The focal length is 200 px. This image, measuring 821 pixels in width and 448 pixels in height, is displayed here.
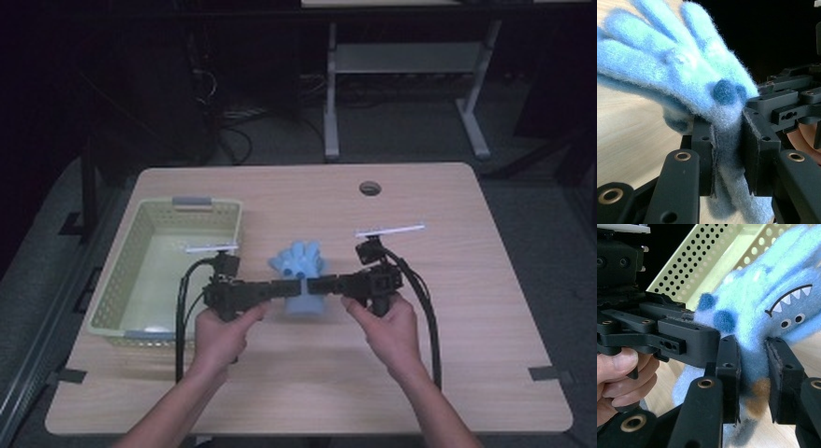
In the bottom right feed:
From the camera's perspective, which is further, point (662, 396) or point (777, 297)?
point (662, 396)

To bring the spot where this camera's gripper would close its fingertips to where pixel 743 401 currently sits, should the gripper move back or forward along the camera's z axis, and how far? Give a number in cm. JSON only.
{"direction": "back", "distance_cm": 2.1}

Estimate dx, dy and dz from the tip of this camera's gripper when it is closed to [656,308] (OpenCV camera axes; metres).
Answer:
(-0.063, -0.031, 0.058)

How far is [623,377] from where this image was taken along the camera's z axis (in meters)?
0.19

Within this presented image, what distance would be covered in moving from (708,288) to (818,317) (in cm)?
34.5

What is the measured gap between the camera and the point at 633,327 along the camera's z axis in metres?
0.13

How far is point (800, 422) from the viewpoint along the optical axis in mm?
66

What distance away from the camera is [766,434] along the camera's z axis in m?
0.21

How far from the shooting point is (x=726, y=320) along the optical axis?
0.334ft

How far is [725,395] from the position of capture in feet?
0.24

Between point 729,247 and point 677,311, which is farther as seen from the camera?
point 729,247

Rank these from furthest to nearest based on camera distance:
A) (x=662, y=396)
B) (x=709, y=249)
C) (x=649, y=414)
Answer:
1. (x=709, y=249)
2. (x=662, y=396)
3. (x=649, y=414)

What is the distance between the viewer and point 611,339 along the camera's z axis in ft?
0.43

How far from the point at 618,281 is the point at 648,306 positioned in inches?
1.49

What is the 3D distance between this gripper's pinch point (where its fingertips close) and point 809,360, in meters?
0.13

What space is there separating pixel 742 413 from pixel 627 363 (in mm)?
92

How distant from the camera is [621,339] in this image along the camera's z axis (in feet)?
0.43

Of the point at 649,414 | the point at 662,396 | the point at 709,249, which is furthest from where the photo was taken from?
the point at 709,249

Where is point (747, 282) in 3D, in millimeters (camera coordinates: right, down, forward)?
(19, -26, 98)

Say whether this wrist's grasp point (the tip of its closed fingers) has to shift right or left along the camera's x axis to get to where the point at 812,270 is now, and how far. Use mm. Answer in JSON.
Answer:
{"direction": "right", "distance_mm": 23}

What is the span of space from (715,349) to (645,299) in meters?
0.12

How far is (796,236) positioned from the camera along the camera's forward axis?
91 millimetres

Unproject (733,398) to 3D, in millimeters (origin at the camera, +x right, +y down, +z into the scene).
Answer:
(9, 23, 73)

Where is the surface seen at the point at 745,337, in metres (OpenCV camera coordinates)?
(0.017, 0.001, 0.093)

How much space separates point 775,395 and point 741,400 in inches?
0.73

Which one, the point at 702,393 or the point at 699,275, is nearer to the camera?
the point at 702,393

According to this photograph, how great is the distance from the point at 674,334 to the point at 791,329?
0.06 meters
